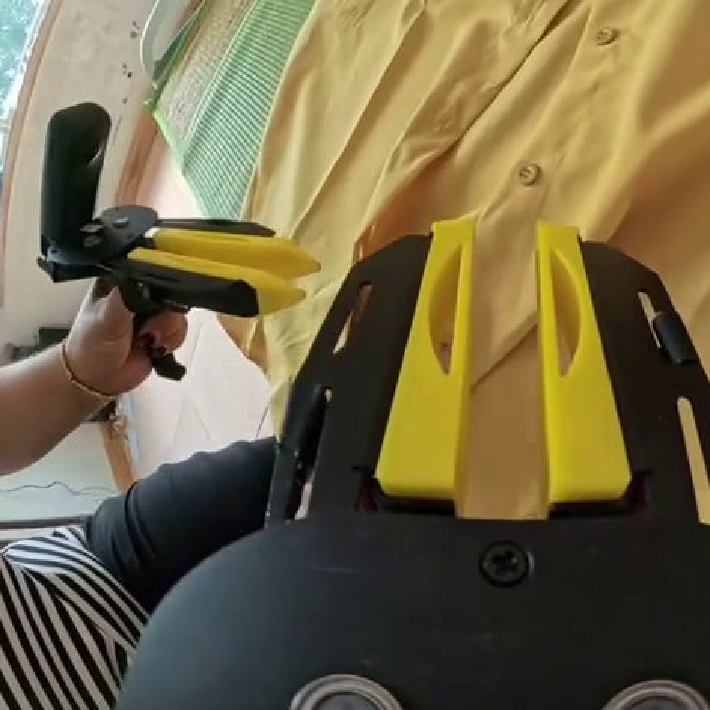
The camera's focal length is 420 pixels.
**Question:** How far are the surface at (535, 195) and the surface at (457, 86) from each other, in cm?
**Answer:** 12.7 cm

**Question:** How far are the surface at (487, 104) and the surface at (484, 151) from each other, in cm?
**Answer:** 4.1 cm

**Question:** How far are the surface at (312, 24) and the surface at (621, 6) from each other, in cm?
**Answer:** 38.9 cm

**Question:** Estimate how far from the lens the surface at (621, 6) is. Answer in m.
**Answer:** 0.182 m

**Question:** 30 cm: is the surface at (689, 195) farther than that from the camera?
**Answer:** No

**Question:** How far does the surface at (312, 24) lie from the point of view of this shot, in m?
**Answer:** 0.429 m

